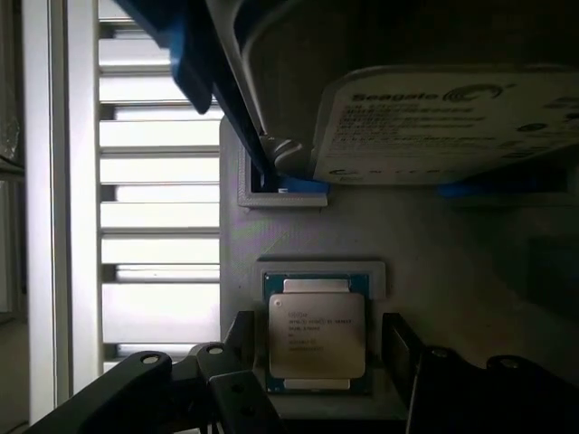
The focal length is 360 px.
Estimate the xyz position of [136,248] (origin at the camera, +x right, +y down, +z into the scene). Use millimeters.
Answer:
(-76, 13, 177)

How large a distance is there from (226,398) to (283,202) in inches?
2.77

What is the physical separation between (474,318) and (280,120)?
147 mm

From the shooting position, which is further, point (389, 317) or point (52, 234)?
point (52, 234)

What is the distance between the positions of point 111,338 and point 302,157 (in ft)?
0.470

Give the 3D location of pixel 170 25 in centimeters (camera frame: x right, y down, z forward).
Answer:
(-1.2, -2.1, 3.7)

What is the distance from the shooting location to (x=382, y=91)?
0.052 metres

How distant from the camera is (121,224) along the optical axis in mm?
177

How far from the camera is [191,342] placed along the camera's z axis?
17.6cm

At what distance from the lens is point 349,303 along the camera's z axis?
15.3 centimetres

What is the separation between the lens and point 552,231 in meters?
0.163

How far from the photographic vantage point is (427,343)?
16.5cm

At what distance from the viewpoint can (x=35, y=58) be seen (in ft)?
0.567

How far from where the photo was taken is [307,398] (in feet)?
0.525

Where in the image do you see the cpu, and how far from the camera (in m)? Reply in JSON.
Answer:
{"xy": [317, 333], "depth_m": 0.153}

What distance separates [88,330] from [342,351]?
126 mm

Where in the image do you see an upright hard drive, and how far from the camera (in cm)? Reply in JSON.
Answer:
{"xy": [443, 118], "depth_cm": 6.4}

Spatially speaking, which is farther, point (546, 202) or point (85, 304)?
point (85, 304)
